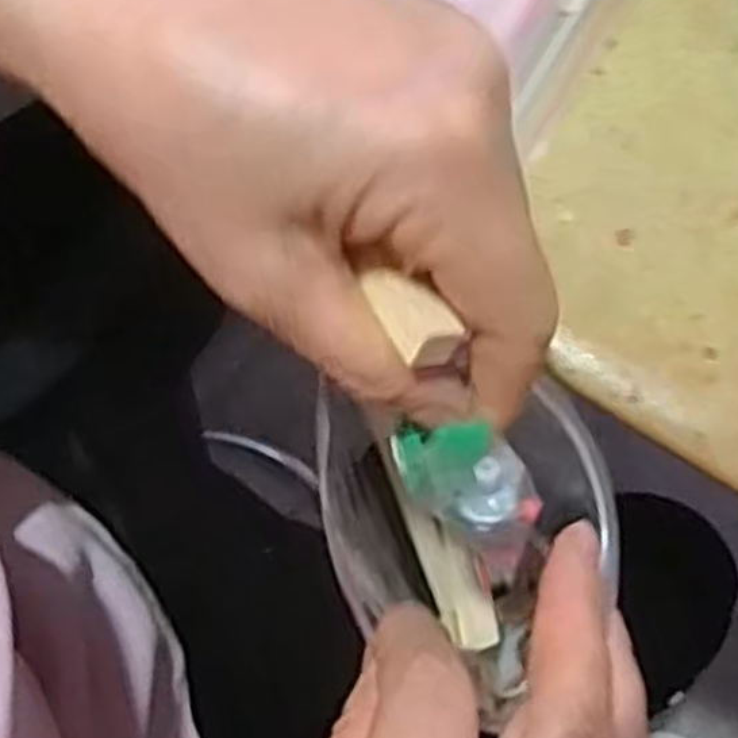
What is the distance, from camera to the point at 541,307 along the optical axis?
21.2 centimetres

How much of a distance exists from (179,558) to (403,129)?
349mm

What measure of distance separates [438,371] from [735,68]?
15.9 centimetres

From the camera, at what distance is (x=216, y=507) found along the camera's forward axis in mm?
509

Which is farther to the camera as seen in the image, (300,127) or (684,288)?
(684,288)

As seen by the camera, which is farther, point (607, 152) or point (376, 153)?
point (607, 152)

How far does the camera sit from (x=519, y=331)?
214 millimetres

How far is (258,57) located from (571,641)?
0.14 meters

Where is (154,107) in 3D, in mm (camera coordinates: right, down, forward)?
(-40, -49, 197)

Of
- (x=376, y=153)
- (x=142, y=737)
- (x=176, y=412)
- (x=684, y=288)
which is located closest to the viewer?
(x=376, y=153)

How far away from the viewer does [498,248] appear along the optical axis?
200 millimetres

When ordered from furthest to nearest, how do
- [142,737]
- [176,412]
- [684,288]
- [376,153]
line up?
[176,412]
[142,737]
[684,288]
[376,153]

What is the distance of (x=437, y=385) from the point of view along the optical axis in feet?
0.75

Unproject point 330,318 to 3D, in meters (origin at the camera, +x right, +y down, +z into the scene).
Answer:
(-0.008, -0.011, 0.216)

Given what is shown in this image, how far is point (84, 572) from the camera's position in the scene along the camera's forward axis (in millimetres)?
417

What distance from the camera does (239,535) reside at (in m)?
0.51

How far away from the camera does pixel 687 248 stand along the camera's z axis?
29.7cm

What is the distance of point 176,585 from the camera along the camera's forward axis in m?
0.50

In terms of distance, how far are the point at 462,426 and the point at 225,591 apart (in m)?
0.29

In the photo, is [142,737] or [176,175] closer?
[176,175]

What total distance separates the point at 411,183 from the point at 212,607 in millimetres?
342

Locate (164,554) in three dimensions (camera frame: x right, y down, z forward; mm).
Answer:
(-92, 84, 502)

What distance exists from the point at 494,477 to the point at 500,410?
0.060 ft
